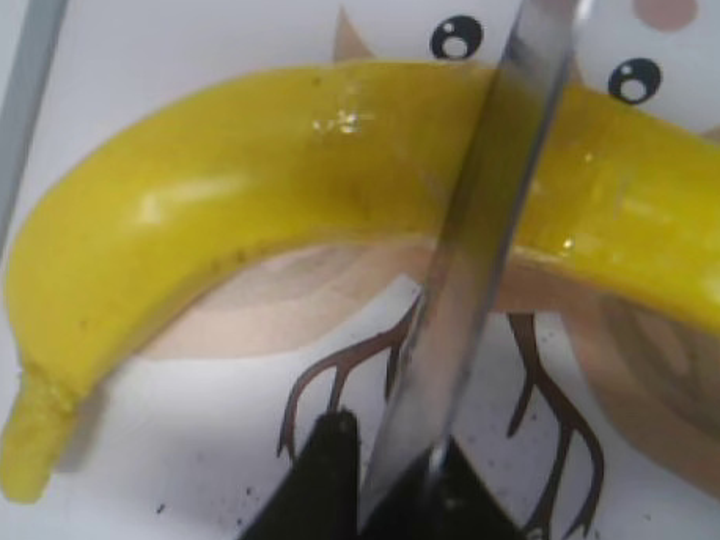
point <650, 468> distance from viewpoint (centimetres) = 15.9
point <700, 361> depth estimate (centimetres) = 15.8
point <164, 469> depth from viewpoint (centimetres) = 16.2
distance point <700, 361> to point <650, 468> (centimetres) = 2.4
point <456, 499> camera range (centimetres) = 9.1
